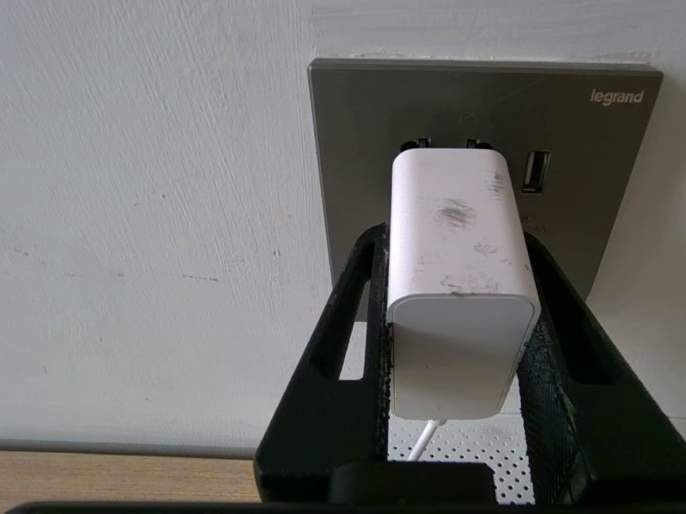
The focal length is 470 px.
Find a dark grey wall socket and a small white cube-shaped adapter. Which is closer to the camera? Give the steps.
Dark grey wall socket: pixel (559, 115), depth ≈ 12.6 cm
Small white cube-shaped adapter: pixel (462, 295), depth ≈ 9.3 cm
Comparison: 9.3 < 12.6
Answer: small white cube-shaped adapter
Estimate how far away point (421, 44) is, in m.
0.125
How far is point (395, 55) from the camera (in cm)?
12.7
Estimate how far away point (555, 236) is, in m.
0.152
